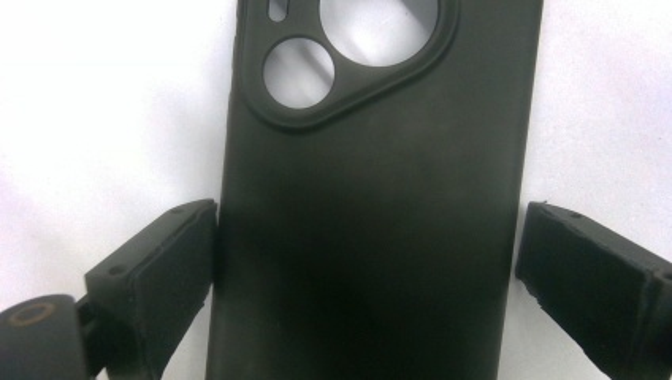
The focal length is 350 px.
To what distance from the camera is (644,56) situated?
0.099 metres

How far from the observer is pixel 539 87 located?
0.100 m

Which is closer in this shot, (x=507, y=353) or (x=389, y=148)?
(x=389, y=148)

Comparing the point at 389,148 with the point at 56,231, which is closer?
the point at 389,148

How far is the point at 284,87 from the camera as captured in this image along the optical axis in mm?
100

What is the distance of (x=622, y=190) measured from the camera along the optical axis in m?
0.102

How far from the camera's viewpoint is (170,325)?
6.5 centimetres

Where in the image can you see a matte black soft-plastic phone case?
(373, 197)

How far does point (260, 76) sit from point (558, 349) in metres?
0.118

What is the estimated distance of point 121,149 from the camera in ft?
0.332

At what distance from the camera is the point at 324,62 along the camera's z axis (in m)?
0.100

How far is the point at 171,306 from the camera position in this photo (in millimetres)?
66

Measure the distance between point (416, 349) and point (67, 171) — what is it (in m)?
0.110

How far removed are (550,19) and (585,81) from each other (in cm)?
2.1

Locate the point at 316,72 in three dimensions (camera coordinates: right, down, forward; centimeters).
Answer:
(-0.6, -3.4, 10.0)

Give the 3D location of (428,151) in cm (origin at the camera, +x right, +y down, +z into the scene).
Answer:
(2.3, -1.0, 8.6)

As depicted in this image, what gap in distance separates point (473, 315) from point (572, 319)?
0.020 meters
